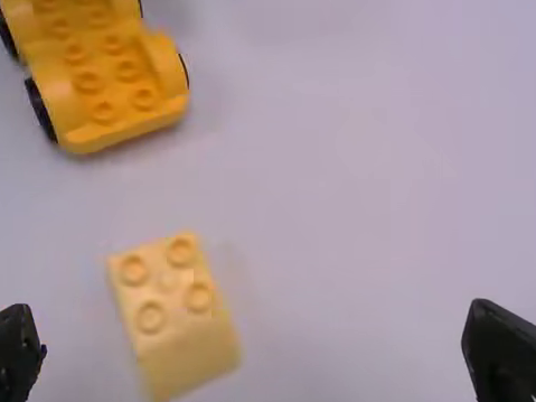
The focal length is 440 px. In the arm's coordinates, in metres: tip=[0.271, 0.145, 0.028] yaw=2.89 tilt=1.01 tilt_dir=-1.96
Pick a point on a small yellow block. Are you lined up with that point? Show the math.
Small yellow block: pixel (176, 317)
Going straight down, the gripper lands at: (218, 361)
Gap right in the picture ~ -0.014 m
Gap up in the picture ~ 0.012 m
Picture right, in the arm's axes = (cos(yaw), sin(yaw)) = (cos(2.89), sin(2.89)) = (-0.969, 0.249)
Picture up, in the arm's axes = (-sin(yaw), cos(yaw)) = (-0.249, -0.969)
Move = gap right * picture right + gap up * picture up = -0.014 * (-0.969, 0.249) + 0.012 * (-0.249, -0.969) = (0.011, -0.015) m
Goal = tip + move = (0.271, 0.145) + (0.011, -0.015) = (0.282, 0.130) m
Length of the move = sqrt(0.011**2 + (-0.015)**2) = 0.019 m
Lined up (within 0.02 m)? 0.019 < 0.02, so yes
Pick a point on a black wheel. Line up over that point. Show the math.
Black wheel: pixel (35, 96)
Going straight down, the gripper lands at: (218, 361)
Gap right in the picture ~ -0.074 m
Gap up in the picture ~ 0.089 m
Picture right, in the arm's axes = (cos(yaw), sin(yaw)) = (cos(2.89), sin(2.89)) = (-0.969, 0.249)
Picture up, in the arm's axes = (-sin(yaw), cos(yaw)) = (-0.249, -0.969)
Move = gap right * picture right + gap up * picture up = -0.074 * (-0.969, 0.249) + 0.089 * (-0.249, -0.969) = (0.050, -0.105) m
Goal = tip + move = (0.271, 0.145) + (0.050, -0.105) = (0.321, 0.040) m
Length of the move = sqrt(0.050**2 + (-0.105)**2) = 0.116 m
Lined up already (within 0.02 m)? 0.116 >= 0.02, so no
